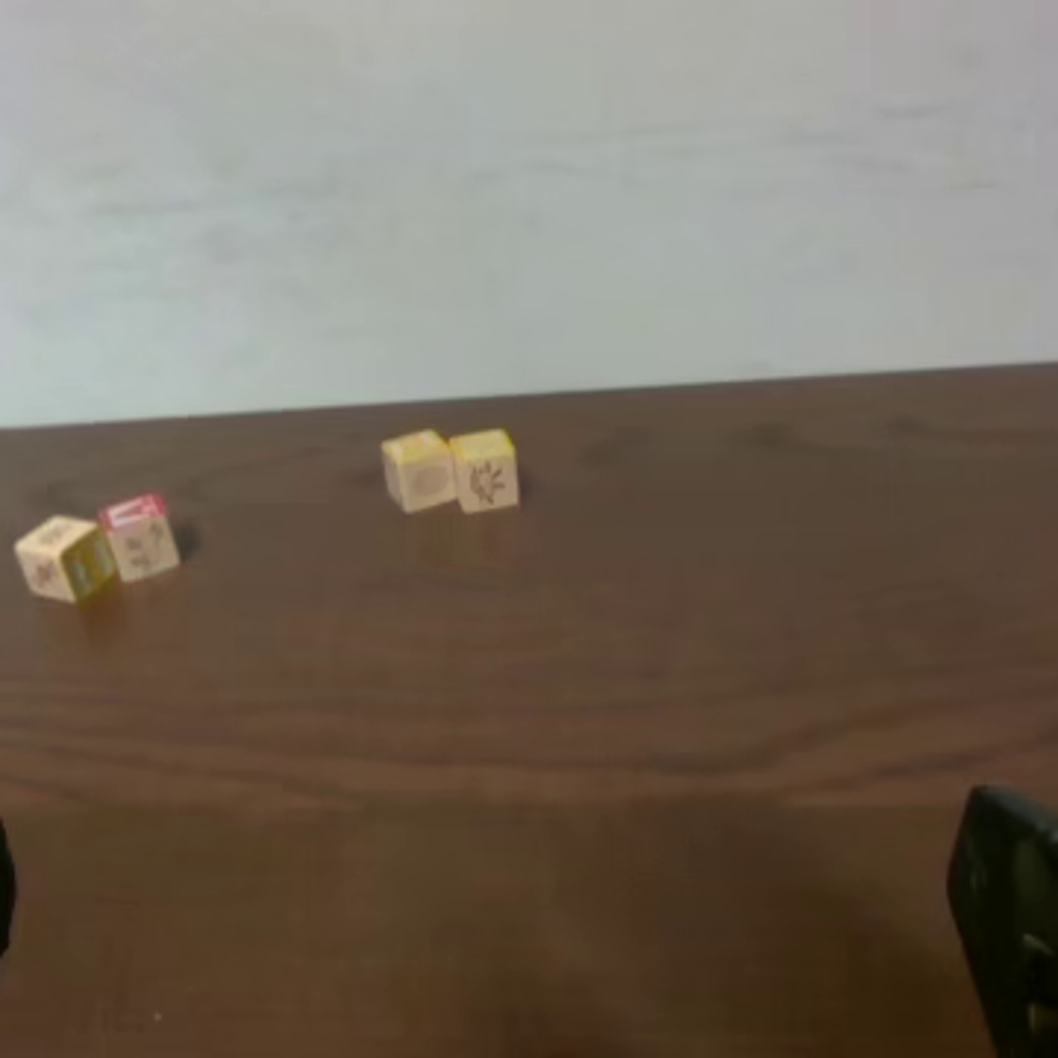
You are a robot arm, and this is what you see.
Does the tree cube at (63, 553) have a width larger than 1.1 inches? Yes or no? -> Yes
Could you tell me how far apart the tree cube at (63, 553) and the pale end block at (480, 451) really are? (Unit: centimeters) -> 20.4
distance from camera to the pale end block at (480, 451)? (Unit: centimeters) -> 47.9
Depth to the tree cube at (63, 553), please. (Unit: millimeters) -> 441
